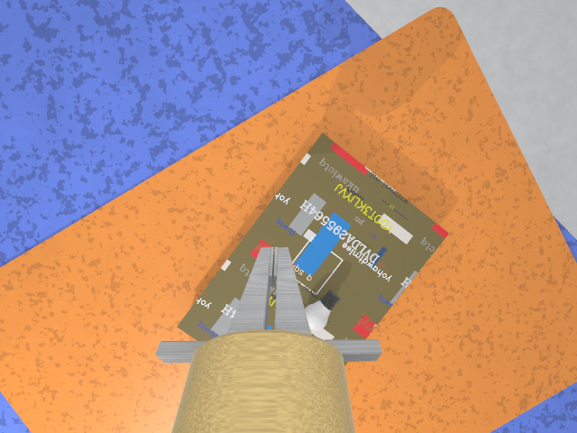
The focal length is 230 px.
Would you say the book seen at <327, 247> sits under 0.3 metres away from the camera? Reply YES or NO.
YES.
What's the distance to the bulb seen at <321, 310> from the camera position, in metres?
0.18 metres.
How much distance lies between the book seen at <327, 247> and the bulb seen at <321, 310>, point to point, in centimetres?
5 centimetres.
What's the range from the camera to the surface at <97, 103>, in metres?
0.20 metres.
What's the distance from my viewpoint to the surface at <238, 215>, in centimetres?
21 centimetres.
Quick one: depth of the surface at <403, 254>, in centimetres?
20 centimetres.
